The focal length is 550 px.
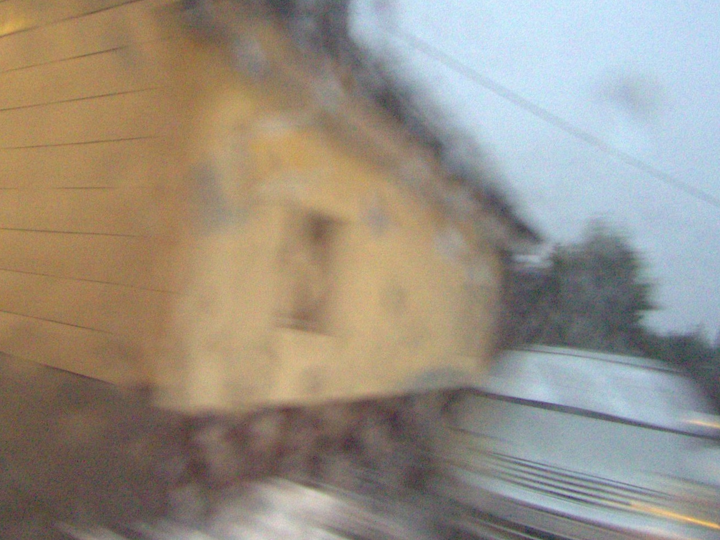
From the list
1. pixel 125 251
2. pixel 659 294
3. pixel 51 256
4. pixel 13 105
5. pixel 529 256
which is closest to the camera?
pixel 125 251

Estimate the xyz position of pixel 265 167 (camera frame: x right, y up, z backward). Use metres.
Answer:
(-0.51, 0.53, -2.93)

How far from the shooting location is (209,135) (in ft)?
11.1

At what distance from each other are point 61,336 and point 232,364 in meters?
1.06

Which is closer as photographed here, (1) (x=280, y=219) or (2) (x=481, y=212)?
(1) (x=280, y=219)

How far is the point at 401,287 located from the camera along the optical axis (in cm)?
603

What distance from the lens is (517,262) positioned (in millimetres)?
9672

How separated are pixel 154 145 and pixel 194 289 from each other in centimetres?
88

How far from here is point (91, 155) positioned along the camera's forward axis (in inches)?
124

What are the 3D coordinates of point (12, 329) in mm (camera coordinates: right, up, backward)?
(-2205, -360, -3334)

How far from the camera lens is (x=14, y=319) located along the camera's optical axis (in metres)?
3.38

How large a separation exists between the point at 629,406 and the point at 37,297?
4100mm

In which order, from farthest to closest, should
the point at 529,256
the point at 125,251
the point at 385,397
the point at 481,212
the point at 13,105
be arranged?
the point at 529,256 → the point at 481,212 → the point at 385,397 → the point at 13,105 → the point at 125,251

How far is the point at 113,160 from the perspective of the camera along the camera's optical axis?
3053 mm

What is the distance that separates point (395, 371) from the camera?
19.7 ft

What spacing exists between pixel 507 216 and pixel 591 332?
2.88 meters

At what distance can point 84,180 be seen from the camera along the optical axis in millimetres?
3163

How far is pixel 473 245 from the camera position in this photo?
331 inches

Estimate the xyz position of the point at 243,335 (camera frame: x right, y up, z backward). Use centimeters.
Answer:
(-80, -43, -369)

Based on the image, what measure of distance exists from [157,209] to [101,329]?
0.71 metres

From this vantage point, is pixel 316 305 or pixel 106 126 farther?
pixel 316 305

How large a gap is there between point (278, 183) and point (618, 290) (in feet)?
27.0

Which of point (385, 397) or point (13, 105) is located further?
point (385, 397)
